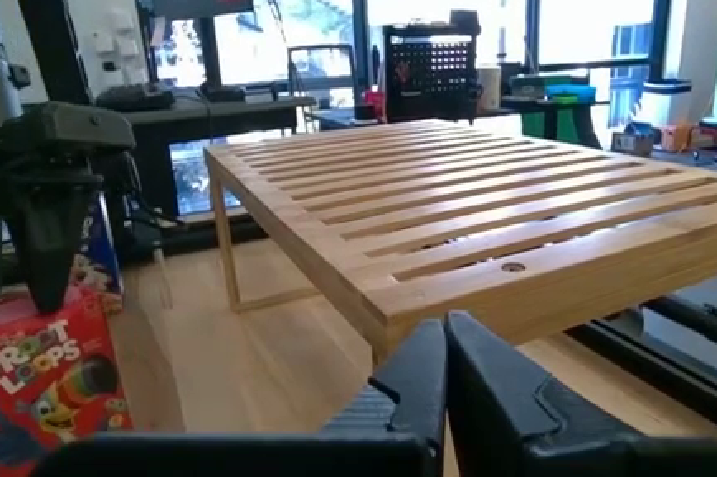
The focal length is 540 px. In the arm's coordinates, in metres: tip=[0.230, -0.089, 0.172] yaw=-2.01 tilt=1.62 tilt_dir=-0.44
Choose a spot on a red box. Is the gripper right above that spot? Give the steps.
Red box: pixel (33, 362)
Where the gripper would land: (447, 436)
Error right in the image ≈ -0.210 m
Error up in the image ≈ 0.155 m
Image right, in the arm's axes = (cos(yaw), sin(yaw)) = (cos(-2.01), sin(-2.01)) = (-0.425, -0.905)
Image up, in the arm's axes = (-sin(yaw), cos(yaw)) = (0.905, -0.425)
Move = error right × image right + error up × image up = -0.210 × (-0.425, -0.905) + 0.155 × (0.905, -0.425) = (0.230, 0.124) m
Goal = tip + move = (0.230, -0.089) + (0.230, 0.124) = (0.460, 0.035) m
Distance to move = √(0.230² + 0.124²) = 0.261 m
Lined up (within 0.02 m)? 0.261 ≥ 0.02, so no
